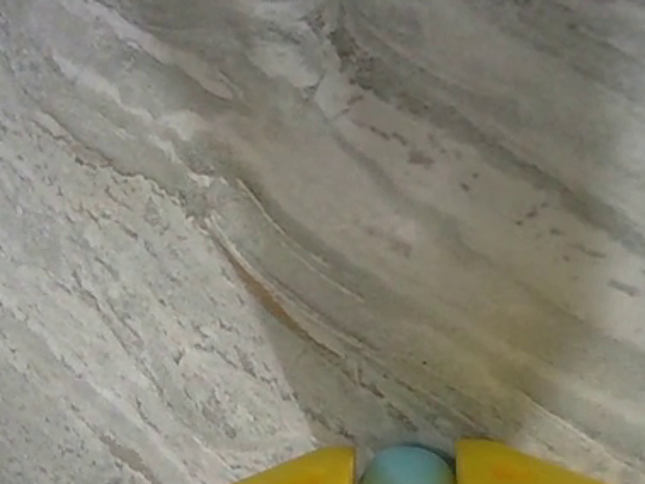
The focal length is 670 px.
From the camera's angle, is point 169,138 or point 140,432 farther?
point 140,432

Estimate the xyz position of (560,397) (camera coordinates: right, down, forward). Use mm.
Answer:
(30, 20, 82)

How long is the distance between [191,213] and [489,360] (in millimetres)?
49

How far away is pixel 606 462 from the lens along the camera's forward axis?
0.268 feet

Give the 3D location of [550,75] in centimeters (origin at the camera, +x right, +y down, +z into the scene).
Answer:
(2.4, -1.8, 6.8)

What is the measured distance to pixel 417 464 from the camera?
3.57 inches

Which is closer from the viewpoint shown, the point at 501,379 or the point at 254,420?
the point at 501,379

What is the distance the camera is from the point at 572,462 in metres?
0.084

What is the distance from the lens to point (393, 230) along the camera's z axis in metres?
0.085

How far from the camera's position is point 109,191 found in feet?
0.360

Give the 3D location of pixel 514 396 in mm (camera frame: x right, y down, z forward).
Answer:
(25, 20, 85)

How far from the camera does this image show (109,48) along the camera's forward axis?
0.323ft

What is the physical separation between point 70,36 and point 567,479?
9.1 centimetres

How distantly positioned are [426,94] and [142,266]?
5.9 centimetres

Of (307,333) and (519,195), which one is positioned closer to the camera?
(519,195)

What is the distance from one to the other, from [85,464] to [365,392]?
0.075 m

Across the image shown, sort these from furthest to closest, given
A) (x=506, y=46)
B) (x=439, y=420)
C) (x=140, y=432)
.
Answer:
(x=140, y=432)
(x=439, y=420)
(x=506, y=46)

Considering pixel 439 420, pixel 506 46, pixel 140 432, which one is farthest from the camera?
pixel 140 432

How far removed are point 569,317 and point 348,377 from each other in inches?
1.38

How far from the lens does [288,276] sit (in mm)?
97

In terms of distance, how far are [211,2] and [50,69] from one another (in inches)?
1.34

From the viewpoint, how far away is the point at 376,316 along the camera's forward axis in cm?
9.2

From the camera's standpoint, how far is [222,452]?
0.394ft
